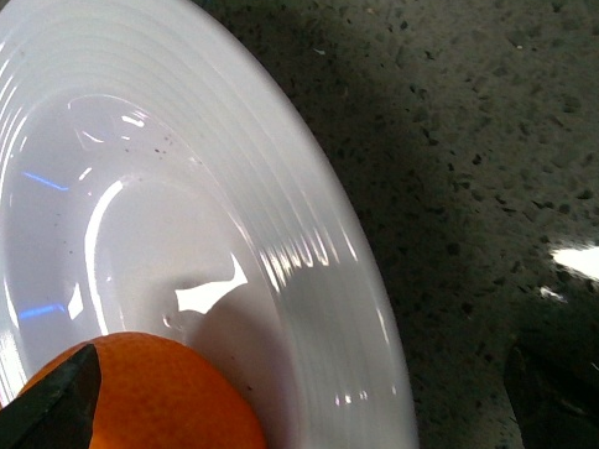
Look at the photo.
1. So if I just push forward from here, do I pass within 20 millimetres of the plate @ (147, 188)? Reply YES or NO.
NO
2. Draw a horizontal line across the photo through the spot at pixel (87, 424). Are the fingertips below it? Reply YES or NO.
NO
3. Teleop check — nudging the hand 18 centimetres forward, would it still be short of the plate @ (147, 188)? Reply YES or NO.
NO
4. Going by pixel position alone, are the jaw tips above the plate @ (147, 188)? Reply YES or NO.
NO
